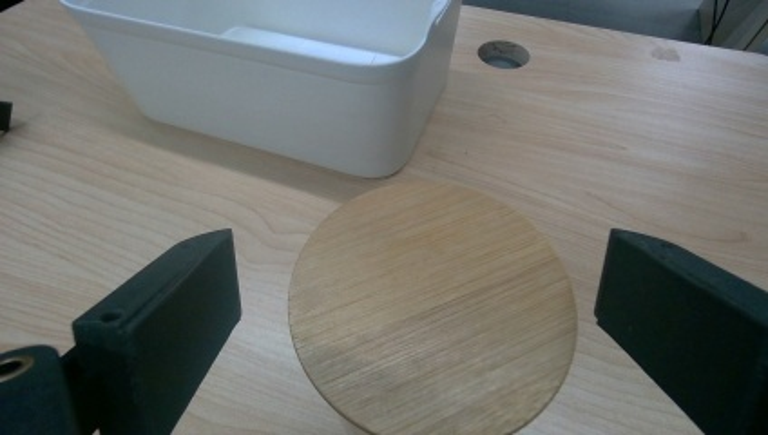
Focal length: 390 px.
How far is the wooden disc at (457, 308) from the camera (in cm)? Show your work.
True size ≈ 6.6 cm
Opposite edges: (290, 308), (573, 308)
Apparent size = 573 - 290 = 283 px
Distance = focal length * true size / apparent size = 390 * 6.6 / 283 = 9.1 cm
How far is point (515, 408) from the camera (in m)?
0.08
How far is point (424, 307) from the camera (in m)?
0.09
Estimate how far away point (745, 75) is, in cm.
35.4
